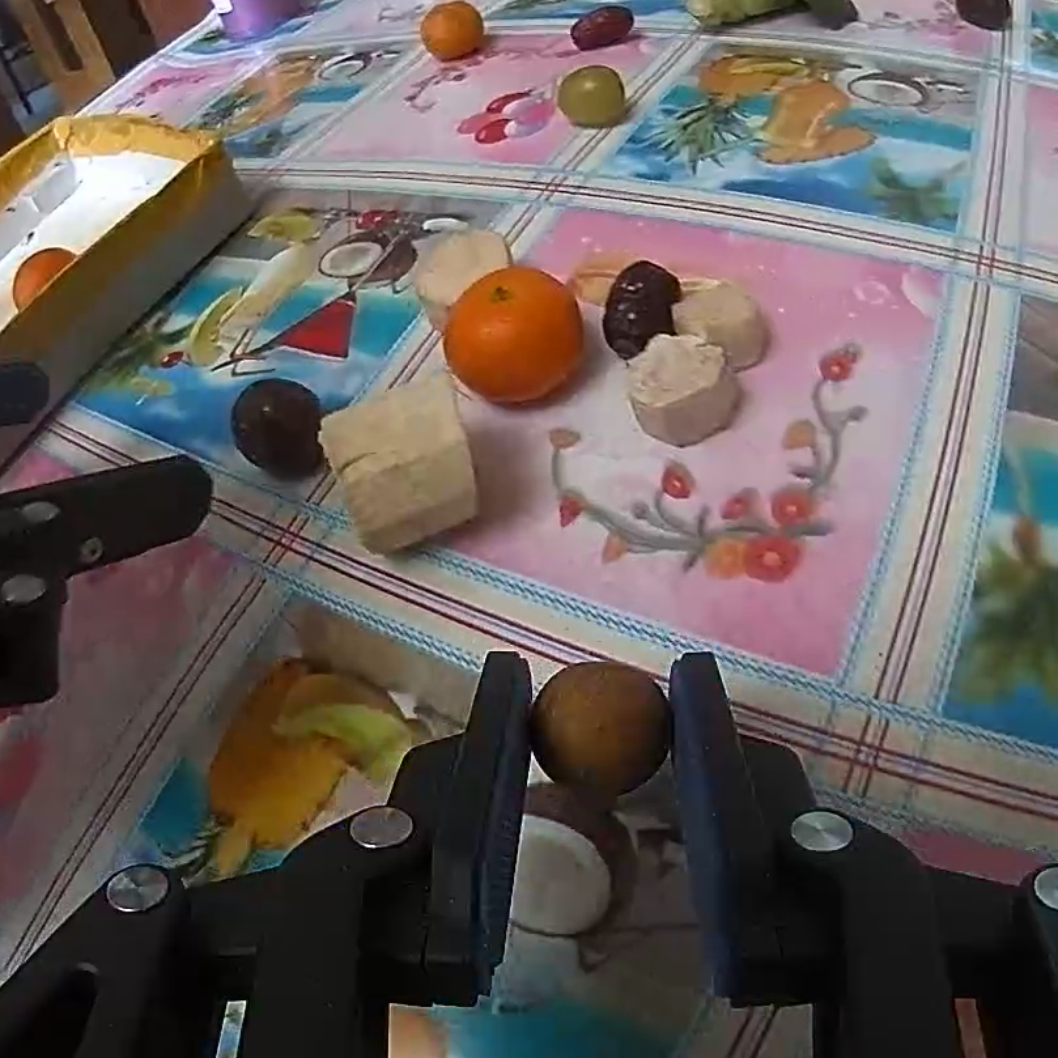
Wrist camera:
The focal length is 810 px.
1. A point one quarter of the way from the beige block at (396, 447) toward the brown round fruit at (599, 718) lies on which side of the beige block at (396, 447), left or right?
right
2. A time-of-flight sensor at the camera times light round trips. Which gives the longer round trip: the brown round fruit at (599, 718) or the beige block at (396, 447)?
the beige block
3. To help a person at the camera spot the brown round fruit at (599, 718), should I tell them it's left or right of the beige block at (396, 447)?
right
4. If you crop this photo a little at a time from the top edge, which of the beige block at (396, 447) or the brown round fruit at (599, 718) gets cut off first?
the beige block
